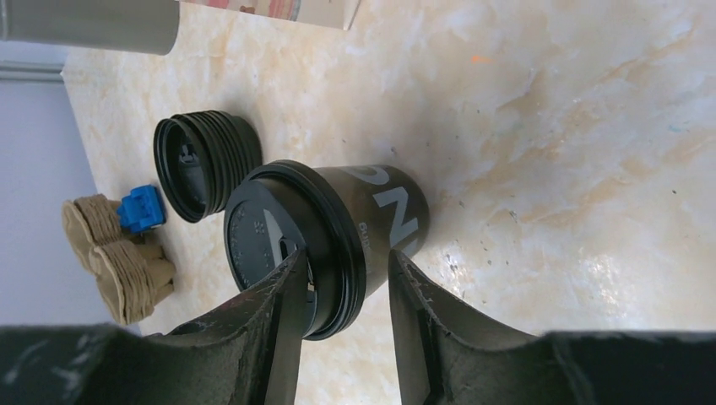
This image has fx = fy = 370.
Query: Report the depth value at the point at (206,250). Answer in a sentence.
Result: Relative to the camera, the point at (206,250) sits at a depth of 17.8 inches.
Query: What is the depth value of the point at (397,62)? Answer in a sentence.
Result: The distance between the lens and the point at (397,62) is 8.8 inches.
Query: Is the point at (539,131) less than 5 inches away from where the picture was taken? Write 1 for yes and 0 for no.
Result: 0
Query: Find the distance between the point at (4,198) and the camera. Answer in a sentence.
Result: The point at (4,198) lies at roughly 26.7 inches from the camera.
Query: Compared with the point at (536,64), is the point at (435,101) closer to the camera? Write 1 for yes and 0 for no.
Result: 0
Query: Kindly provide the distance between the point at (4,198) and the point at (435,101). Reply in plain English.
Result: Straight-line distance, the point at (4,198) to the point at (435,101): 33.4 inches.
